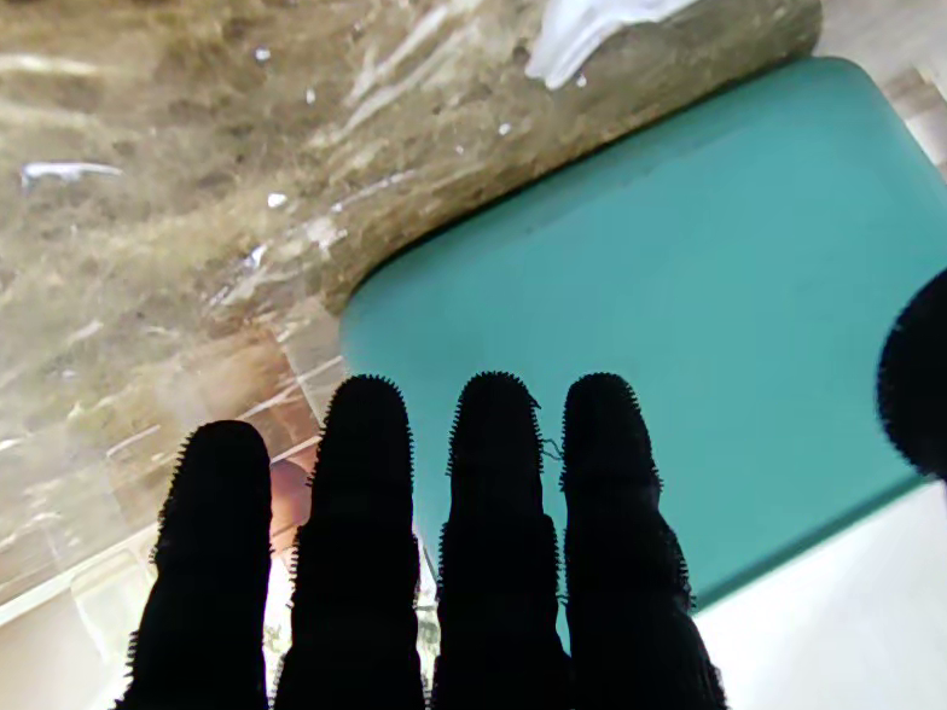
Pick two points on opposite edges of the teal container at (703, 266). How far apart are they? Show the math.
Actual size ≈ 14.7 cm
Edges: (586, 158), (788, 555)
Size in the image = √((788 − 586)² + (555 − 158)²) = 445 px
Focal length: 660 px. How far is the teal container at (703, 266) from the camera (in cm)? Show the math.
Depth = focal length × actual size / size in the image = 660 × 14.7 / 445 = 21.8 cm
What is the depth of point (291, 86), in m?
0.123
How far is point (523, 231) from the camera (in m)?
0.222
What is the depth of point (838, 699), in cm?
56.5
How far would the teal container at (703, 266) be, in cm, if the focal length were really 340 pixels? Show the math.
Depth = focal length × actual size / size in the image = 340 × 14.7 / 445 = 11.2 cm
